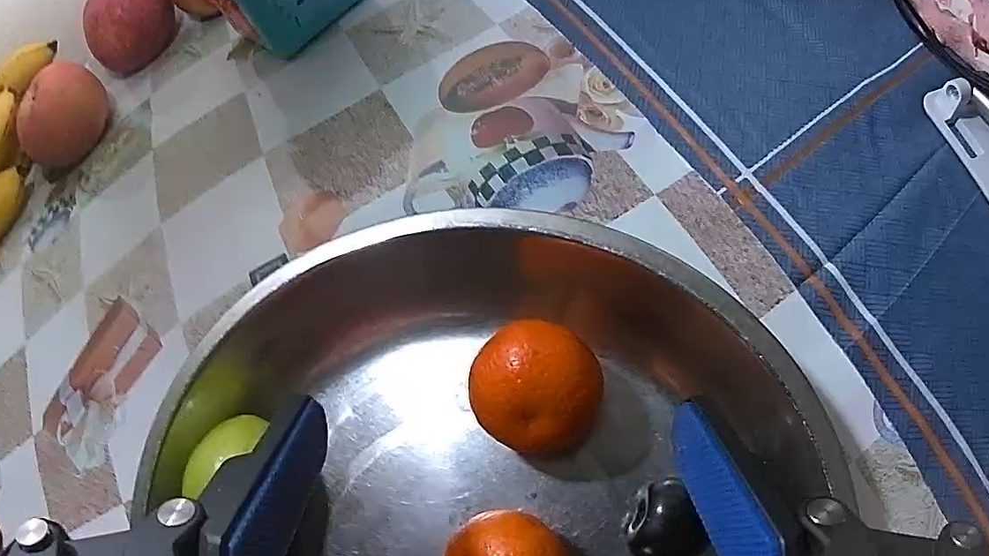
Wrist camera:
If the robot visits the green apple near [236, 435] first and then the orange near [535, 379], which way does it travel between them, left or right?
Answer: right
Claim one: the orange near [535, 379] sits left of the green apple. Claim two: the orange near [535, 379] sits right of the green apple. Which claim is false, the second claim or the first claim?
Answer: the first claim
